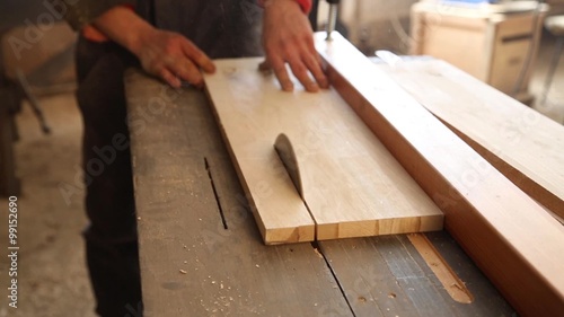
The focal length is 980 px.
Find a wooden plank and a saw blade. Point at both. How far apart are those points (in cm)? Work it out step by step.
Wooden plank: pixel (323, 160), depth ≈ 154.0 cm
Saw blade: pixel (289, 160), depth ≈ 150.9 cm
Difference across the image ≈ 5.3 cm
Depth difference = 154.0 − 150.9 = 3.1 cm
Distance = √(difference across the image² + depth difference²) = √(5.3² + 3.1²) = 6.1 cm
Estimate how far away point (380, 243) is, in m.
1.389
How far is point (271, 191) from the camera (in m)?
1.463
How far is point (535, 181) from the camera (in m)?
1.461
